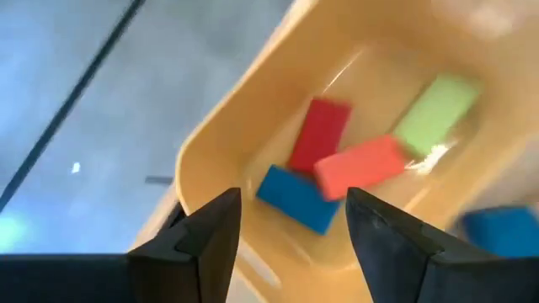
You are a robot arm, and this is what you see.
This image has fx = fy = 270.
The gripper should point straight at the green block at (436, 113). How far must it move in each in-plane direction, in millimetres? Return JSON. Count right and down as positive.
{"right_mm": 104, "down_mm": -18}

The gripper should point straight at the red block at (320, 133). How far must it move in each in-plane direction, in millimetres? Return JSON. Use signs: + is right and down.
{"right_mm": 26, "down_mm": 0}

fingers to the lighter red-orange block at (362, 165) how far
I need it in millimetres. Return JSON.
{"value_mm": 94}

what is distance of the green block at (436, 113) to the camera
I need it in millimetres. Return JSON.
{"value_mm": 188}

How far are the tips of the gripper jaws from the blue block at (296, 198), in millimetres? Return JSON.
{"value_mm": 93}

